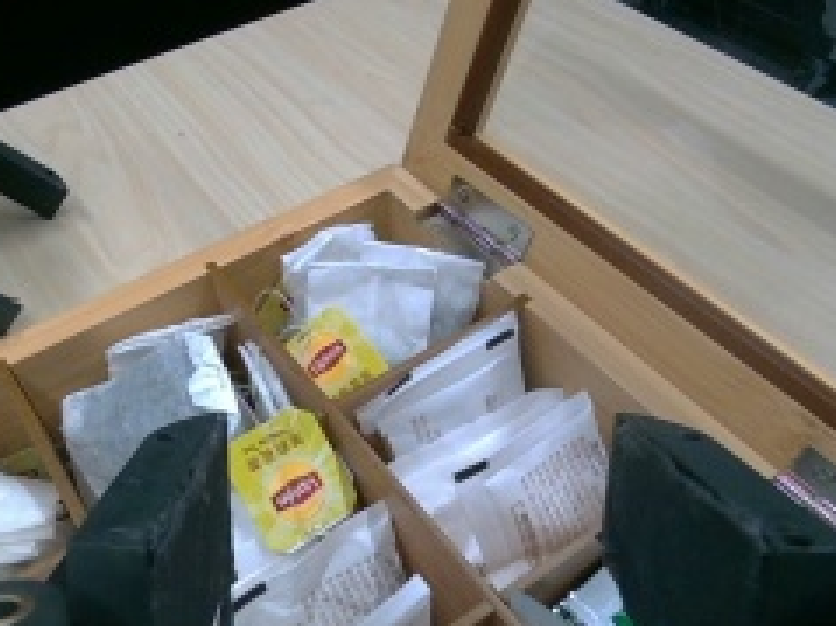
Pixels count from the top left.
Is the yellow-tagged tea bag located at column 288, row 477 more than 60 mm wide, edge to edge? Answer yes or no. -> No.
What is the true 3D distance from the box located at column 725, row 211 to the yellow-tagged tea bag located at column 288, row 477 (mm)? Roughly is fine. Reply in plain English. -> The actual distance between the box located at column 725, row 211 and the yellow-tagged tea bag located at column 288, row 477 is close to 278 mm.
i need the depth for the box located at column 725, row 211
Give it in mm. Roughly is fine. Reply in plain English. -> The box located at column 725, row 211 lies at roughly 361 mm from the camera.
